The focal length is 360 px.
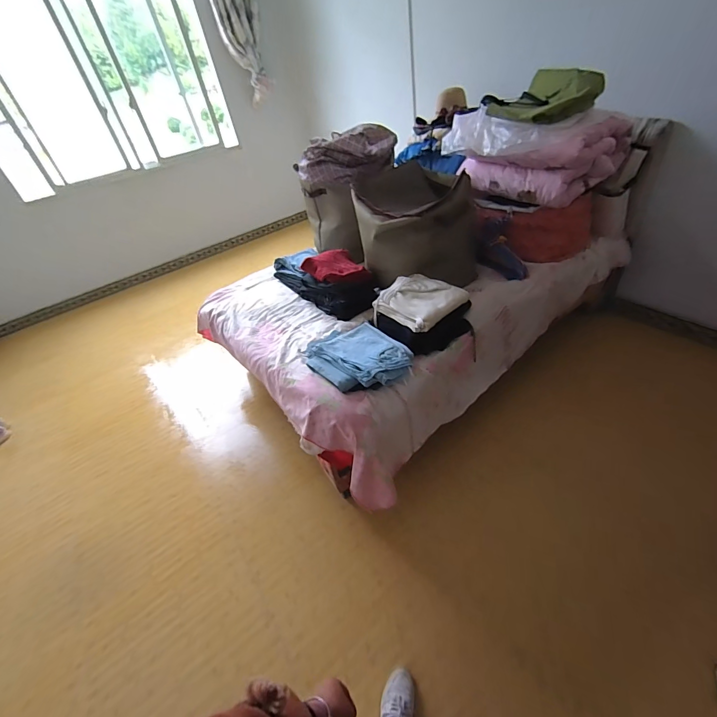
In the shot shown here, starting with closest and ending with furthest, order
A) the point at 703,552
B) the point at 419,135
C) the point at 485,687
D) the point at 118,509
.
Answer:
the point at 485,687, the point at 703,552, the point at 118,509, the point at 419,135

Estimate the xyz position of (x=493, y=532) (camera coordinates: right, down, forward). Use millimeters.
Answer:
(554, 714, 1491)

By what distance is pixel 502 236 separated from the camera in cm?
181.5

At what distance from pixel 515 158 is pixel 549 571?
165.7cm

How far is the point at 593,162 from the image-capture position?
1.55 meters

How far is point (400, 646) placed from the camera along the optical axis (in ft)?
3.88

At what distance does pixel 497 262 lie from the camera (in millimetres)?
1735

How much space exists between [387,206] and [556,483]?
1.64 metres

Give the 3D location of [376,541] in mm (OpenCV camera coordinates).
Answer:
(73, 730, 1445)

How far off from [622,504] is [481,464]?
1.860ft

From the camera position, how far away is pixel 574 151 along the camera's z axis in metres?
1.44

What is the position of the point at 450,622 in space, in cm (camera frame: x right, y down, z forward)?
(30.6, 87.9, 120.9)

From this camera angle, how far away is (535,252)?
1.81 m

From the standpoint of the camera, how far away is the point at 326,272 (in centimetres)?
167.0

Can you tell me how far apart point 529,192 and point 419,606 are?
68.41 inches

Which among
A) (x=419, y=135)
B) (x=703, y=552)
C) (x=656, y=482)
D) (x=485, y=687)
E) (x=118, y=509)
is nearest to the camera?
(x=485, y=687)

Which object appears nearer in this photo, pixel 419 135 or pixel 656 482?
pixel 656 482

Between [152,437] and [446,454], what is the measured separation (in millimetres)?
1629

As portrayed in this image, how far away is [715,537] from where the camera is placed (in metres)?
1.30

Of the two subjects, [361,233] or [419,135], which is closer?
[361,233]

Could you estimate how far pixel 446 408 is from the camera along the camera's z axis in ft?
5.16

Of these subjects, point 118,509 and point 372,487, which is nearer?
point 372,487

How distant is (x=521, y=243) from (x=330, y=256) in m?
0.96
